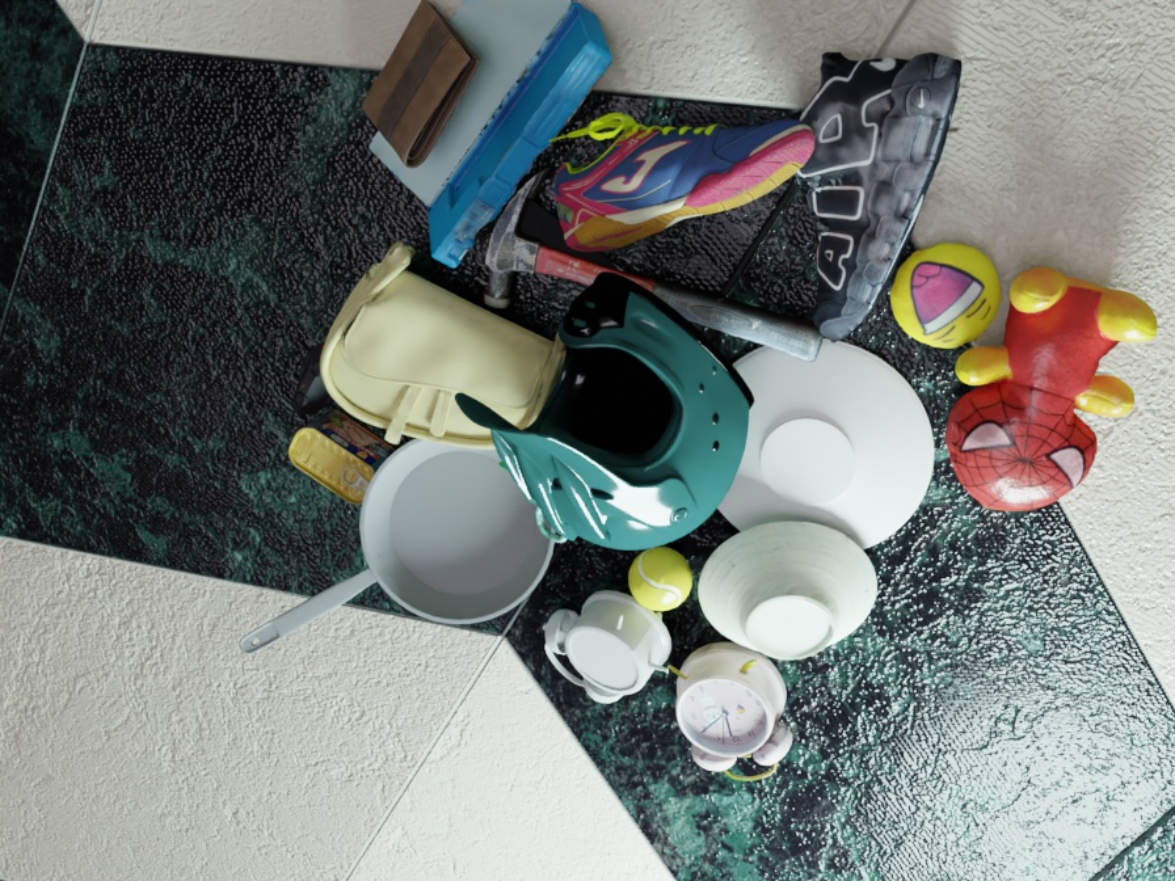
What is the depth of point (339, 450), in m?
1.25
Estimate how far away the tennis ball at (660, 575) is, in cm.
122.9
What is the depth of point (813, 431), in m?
1.14
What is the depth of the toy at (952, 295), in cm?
105.1
